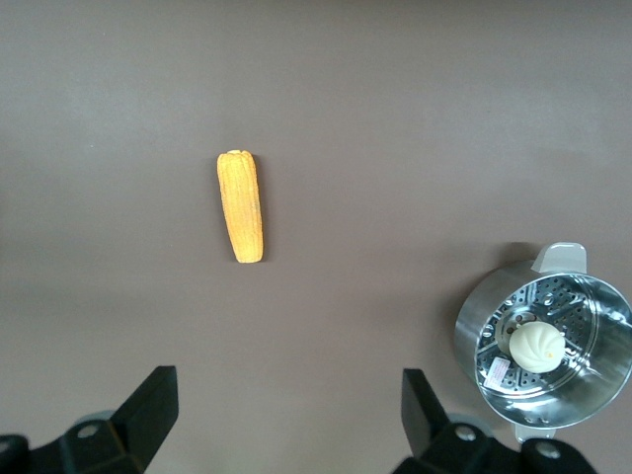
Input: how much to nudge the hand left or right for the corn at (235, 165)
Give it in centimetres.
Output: left 9.4
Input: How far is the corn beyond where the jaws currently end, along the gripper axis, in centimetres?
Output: 35.3
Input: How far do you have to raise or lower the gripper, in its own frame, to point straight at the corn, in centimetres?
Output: up 11.6
